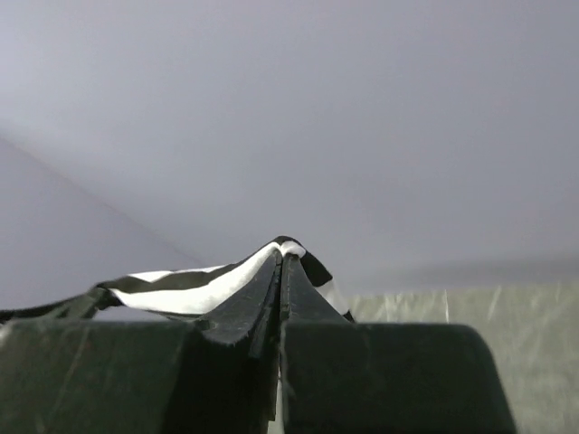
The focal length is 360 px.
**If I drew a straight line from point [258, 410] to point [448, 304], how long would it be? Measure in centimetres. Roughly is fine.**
63 centimetres

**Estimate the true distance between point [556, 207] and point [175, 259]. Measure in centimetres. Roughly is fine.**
80 centimetres

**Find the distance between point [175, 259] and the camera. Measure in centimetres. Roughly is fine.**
91 centimetres

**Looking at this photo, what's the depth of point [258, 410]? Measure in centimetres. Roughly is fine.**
7 centimetres

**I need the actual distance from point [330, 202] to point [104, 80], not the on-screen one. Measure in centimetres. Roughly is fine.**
36 centimetres

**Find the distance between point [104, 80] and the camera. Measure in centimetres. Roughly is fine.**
47 centimetres

